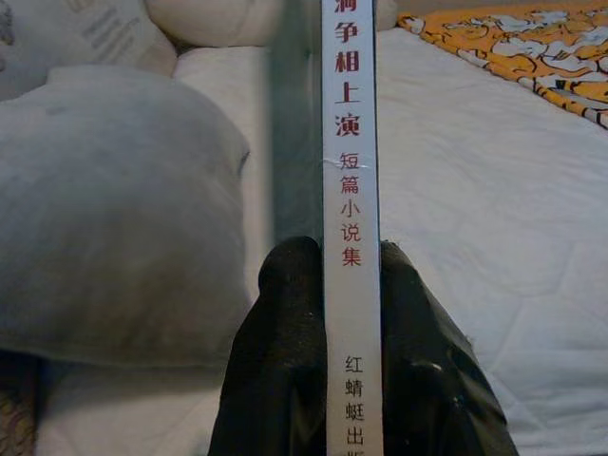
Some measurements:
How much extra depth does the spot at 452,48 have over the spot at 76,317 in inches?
My estimate is 28.8in.

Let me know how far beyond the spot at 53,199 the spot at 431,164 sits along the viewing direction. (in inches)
It's 12.2in deeper.

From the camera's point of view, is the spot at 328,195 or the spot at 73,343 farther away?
It would be the spot at 73,343.

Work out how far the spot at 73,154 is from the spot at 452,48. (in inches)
About 38.0in, straight-line.

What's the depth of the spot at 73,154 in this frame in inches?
10.2in, roughly.

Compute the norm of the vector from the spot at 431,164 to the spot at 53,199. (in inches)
Straight line: 18.1in.

